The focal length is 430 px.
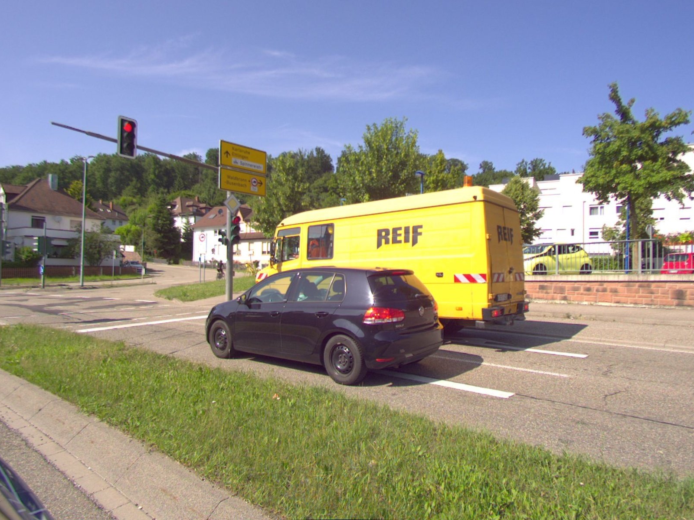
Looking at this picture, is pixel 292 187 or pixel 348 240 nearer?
pixel 348 240

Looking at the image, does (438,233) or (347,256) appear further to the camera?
(347,256)

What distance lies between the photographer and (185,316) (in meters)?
13.5

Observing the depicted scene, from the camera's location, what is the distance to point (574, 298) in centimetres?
1384

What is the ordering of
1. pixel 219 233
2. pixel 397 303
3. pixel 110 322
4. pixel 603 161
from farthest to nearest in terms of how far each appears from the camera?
pixel 219 233 → pixel 603 161 → pixel 110 322 → pixel 397 303

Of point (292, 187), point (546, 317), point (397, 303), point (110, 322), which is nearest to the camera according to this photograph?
point (397, 303)

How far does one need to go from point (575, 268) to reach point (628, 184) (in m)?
4.19

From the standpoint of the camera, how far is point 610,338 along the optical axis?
8.21 meters

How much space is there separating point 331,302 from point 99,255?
52.4 m

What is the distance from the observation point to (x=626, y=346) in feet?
25.1

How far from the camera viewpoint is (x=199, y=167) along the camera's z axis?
55.0 feet

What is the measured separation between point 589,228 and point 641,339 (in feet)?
162

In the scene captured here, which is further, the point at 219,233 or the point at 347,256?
the point at 219,233

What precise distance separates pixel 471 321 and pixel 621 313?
6.00 meters

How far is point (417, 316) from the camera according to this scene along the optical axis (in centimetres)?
513

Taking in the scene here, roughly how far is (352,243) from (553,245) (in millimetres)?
8853

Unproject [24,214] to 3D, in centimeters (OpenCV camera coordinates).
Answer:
(-3700, -513, 4958)

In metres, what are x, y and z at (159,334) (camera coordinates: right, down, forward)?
(-4.18, 1.63, 9.68)

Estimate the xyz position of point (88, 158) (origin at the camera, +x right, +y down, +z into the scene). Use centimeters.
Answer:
(-1837, -700, 3072)

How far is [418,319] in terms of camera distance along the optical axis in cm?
518

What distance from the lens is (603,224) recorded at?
50619mm

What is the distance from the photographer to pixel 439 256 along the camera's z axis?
7587 millimetres

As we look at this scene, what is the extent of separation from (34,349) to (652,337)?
10.7m
